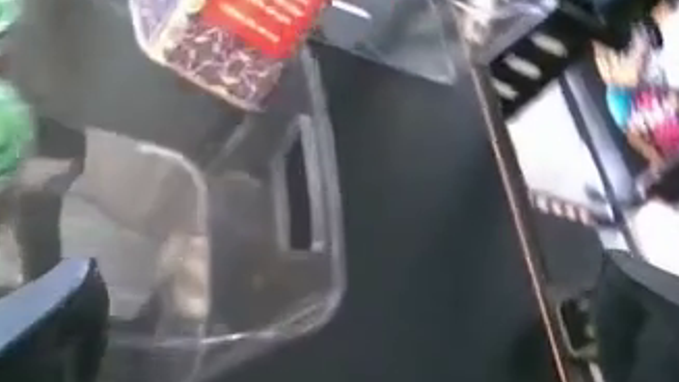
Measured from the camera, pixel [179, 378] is 12.3 inches away.
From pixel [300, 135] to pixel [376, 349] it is 5.7 inches.
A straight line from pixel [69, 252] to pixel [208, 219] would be 3.1 inches long.
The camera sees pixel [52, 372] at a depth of 3.2 inches.
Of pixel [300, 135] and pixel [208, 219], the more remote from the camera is pixel [208, 219].
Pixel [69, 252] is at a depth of 12.5 inches.
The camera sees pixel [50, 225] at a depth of 12.6 inches.
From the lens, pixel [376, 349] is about 15.3 inches away.
